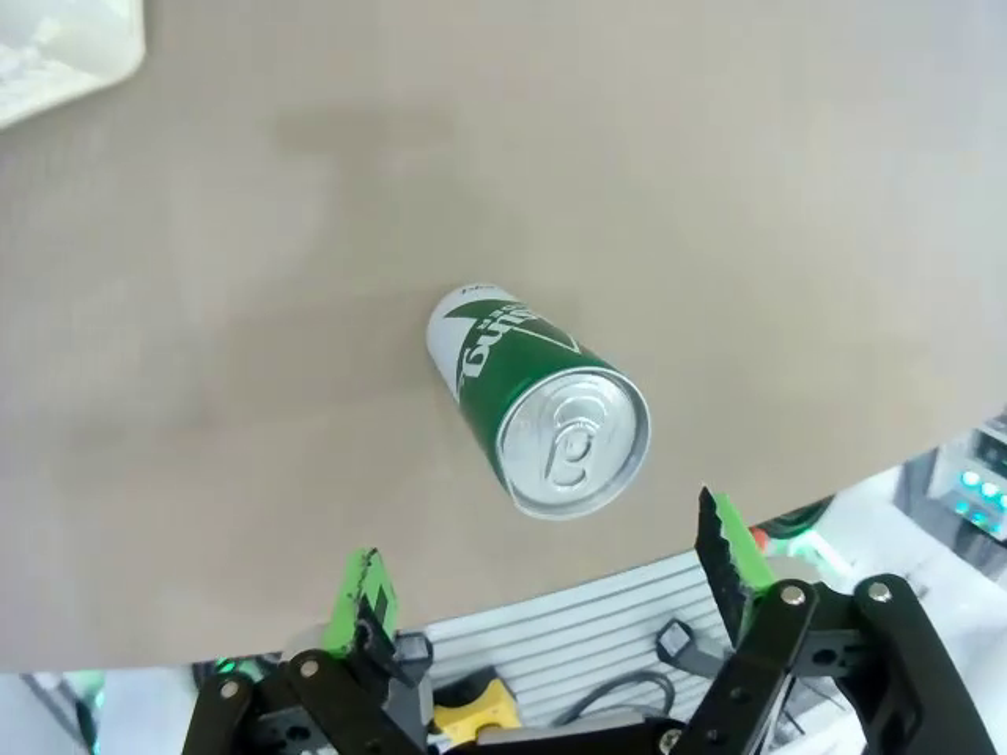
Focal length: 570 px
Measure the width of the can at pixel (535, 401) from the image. 46 mm
